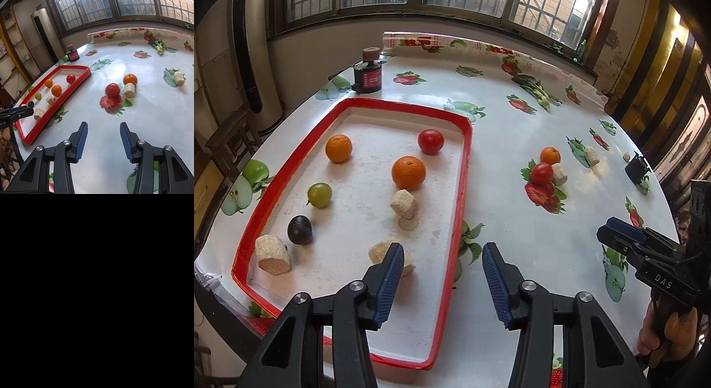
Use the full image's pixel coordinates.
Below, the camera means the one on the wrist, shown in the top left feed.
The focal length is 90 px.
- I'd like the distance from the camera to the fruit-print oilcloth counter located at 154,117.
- 16.4 cm.
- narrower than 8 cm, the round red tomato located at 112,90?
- Yes.
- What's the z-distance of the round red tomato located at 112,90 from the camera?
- 20.8 cm.
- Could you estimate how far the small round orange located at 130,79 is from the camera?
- 21.4 cm.
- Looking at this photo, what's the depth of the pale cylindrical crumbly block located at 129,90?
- 19.6 cm.
